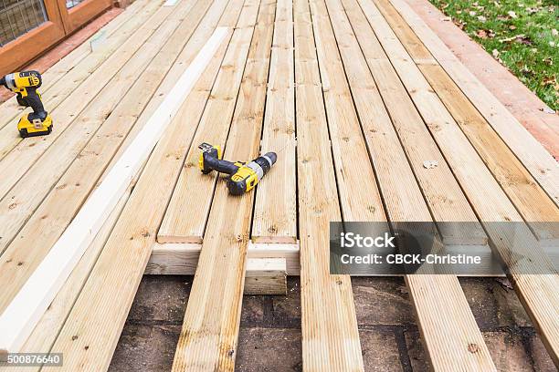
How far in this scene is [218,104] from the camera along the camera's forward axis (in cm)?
262

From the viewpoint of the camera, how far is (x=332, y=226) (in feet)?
5.65

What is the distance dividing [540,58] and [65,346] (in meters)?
3.75

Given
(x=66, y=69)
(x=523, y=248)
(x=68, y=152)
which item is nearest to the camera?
(x=523, y=248)

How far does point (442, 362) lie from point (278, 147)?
4.05ft

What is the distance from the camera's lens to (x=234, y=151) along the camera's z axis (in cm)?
218

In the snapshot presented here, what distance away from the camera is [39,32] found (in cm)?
348

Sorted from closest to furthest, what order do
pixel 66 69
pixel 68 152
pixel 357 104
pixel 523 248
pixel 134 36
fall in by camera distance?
1. pixel 523 248
2. pixel 68 152
3. pixel 357 104
4. pixel 66 69
5. pixel 134 36

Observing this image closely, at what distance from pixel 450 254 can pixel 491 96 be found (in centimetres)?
144

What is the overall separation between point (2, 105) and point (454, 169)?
8.27 feet

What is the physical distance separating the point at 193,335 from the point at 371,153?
47.3 inches

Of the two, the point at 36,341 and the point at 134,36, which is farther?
the point at 134,36

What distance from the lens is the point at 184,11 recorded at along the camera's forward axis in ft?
14.1

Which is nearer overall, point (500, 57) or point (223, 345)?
point (223, 345)

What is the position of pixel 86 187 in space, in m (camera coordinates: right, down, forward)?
(-0.81, 0.01, 1.95)

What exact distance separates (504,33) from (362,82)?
2.07m

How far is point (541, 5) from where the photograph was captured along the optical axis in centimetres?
493

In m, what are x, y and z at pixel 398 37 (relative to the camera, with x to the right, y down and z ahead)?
(0.93, -1.16, 3.60)

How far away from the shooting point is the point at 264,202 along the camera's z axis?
183cm

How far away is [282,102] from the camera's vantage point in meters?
2.64

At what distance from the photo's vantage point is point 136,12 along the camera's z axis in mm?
4367

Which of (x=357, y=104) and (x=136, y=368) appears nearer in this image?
(x=136, y=368)

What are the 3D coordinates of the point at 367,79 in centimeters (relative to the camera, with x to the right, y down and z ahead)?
(55, -67, 290)
